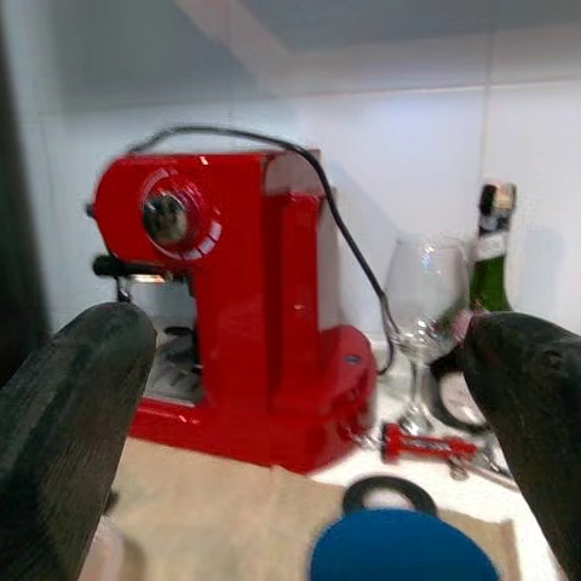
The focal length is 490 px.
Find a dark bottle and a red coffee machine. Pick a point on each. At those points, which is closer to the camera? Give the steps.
Dark bottle: at (452, 402), depth ≈ 45.9 cm
Red coffee machine: at (268, 386), depth ≈ 41.6 cm
Depths: 41.6 < 45.9
Closer: red coffee machine
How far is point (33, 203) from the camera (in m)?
0.710
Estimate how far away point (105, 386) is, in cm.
7.5
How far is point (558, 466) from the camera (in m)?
0.071
